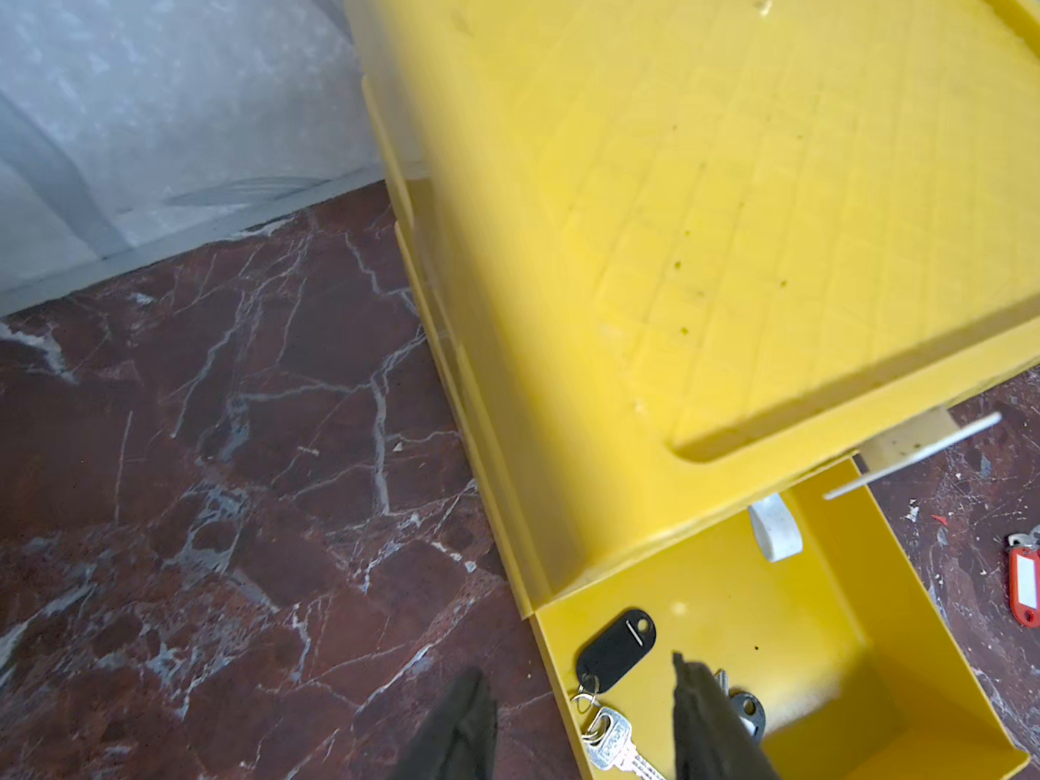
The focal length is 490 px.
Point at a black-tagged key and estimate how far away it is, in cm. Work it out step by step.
Position in the image: (617, 646)
Endpoints: (579, 684), (651, 617)
Size in pixels = √((651 - 579)² + (684 - 617)²) = 98 px
Real size ≈ 5.0 cm
Depth = focal length · real size / size in pixels = 490 · 5.0 / 98 = 25.0 cm
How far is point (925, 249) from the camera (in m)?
0.102
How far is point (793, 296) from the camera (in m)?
0.091
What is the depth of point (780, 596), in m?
0.292
